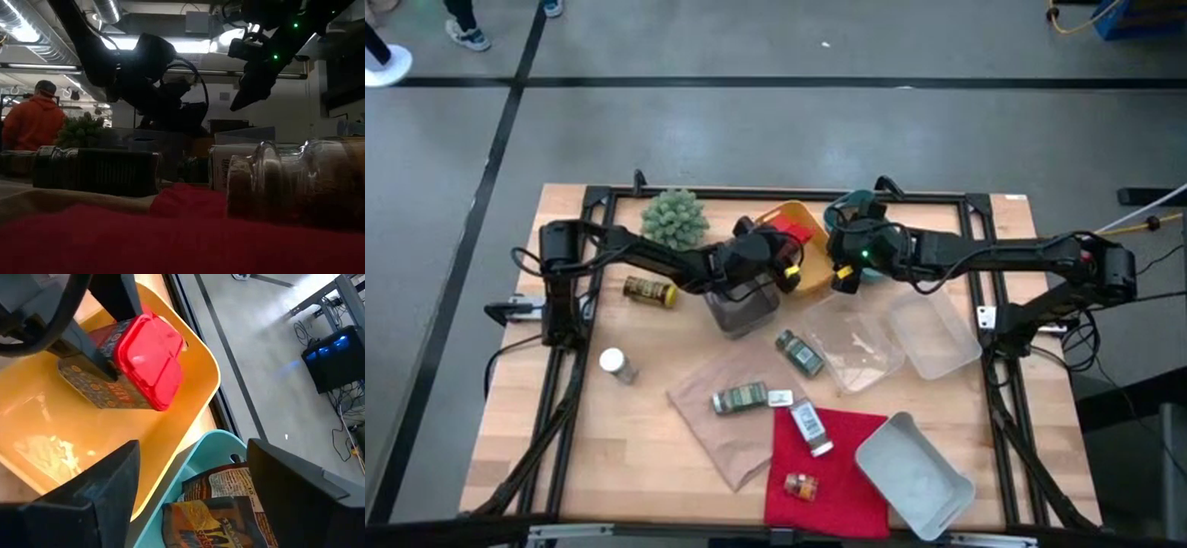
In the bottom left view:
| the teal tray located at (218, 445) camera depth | 258 mm. |
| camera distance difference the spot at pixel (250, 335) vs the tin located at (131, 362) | 2059 mm. |
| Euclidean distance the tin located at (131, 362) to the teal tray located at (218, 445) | 137 mm. |
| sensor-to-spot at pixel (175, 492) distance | 275 mm. |
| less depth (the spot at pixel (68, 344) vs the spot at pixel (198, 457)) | The spot at pixel (68, 344). |
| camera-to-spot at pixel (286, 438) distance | 2001 mm. |
